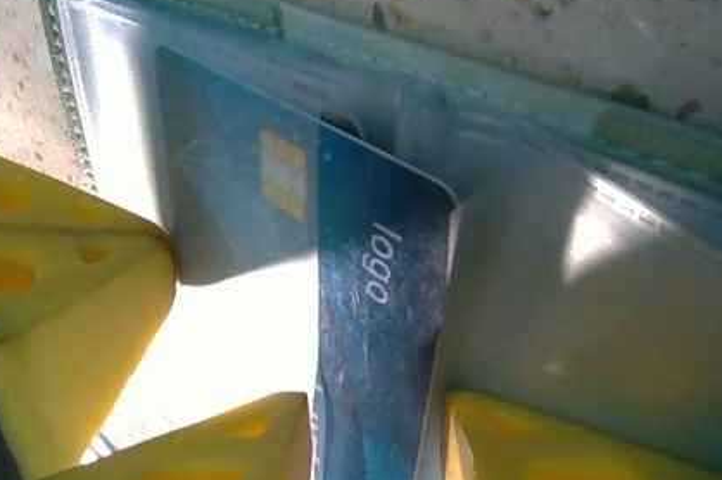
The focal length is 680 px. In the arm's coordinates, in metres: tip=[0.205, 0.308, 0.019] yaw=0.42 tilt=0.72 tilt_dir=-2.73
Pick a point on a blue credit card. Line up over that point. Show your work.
Blue credit card: at (380, 271)
Spot straight below the gripper: (395, 407)
Gap right in the image ≈ -0.002 m
Gap up in the image ≈ 0.022 m
Image right, in the arm's axes = (cos(yaw), sin(yaw)) = (cos(0.42), sin(0.42)) = (0.913, 0.408)
Image up, in the arm's axes = (-sin(yaw), cos(yaw)) = (-0.408, 0.913)
Move = gap right · image right + gap up · image up = -0.002 · (0.913, 0.408) + 0.022 · (-0.408, 0.913) = (-0.011, 0.019) m
Target = tip + move = (0.205, 0.308) + (-0.011, 0.019) = (0.194, 0.327) m
Length of the move = √((-0.011)² + 0.019²) = 0.022 m
Lined up already (within 0.02 m)? 0.022 ≥ 0.02, so no
